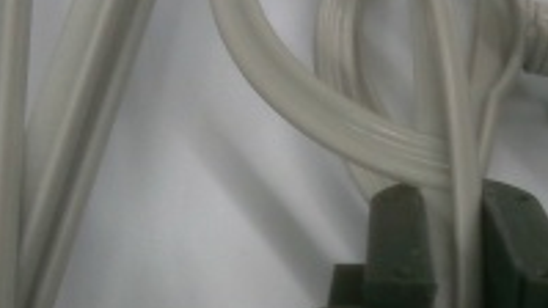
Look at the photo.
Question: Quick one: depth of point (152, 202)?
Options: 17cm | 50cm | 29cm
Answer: 17cm

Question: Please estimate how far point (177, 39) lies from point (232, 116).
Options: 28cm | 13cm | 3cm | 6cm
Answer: 3cm

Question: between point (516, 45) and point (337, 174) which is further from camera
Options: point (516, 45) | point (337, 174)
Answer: point (337, 174)

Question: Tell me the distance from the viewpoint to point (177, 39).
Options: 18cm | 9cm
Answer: 18cm

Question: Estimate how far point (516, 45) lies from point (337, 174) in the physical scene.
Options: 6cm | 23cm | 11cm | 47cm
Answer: 6cm

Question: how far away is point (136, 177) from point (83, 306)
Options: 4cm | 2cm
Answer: 4cm

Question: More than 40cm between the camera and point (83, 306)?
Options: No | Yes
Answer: No

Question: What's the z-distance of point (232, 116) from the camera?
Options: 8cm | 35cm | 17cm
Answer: 17cm

